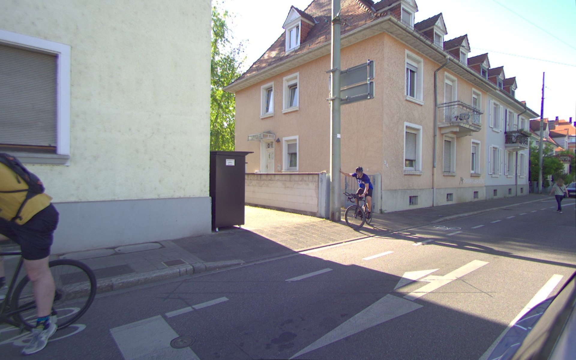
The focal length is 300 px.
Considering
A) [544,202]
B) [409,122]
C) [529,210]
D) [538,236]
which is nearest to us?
[538,236]

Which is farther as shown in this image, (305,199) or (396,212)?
(396,212)

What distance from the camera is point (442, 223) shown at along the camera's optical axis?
1016 cm

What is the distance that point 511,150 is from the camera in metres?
24.8

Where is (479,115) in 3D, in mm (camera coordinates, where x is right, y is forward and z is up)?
(12927, 19707, 3926)

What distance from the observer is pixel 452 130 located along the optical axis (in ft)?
54.1

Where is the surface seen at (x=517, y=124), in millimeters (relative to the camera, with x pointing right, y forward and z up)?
(19481, 24901, 4203)

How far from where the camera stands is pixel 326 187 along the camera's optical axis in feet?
32.4

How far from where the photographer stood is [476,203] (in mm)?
16129

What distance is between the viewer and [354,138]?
13.2 meters

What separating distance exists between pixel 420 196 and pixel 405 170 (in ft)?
5.84

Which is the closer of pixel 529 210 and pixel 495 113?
pixel 529 210

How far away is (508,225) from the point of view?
976 centimetres

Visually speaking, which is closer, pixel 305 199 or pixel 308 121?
pixel 305 199

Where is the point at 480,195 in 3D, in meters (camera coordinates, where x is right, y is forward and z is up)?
(12.86, 19.53, -1.17)

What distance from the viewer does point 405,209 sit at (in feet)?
42.3

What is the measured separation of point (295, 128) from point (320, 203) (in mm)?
6995

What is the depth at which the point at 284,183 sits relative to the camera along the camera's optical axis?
11.5 meters

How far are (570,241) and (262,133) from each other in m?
13.2

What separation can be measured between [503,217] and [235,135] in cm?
1581

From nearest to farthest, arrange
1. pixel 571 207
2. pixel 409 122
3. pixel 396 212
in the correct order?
pixel 396 212 → pixel 409 122 → pixel 571 207

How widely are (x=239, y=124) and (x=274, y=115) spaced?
153 inches

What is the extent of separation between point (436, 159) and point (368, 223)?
7.79 meters
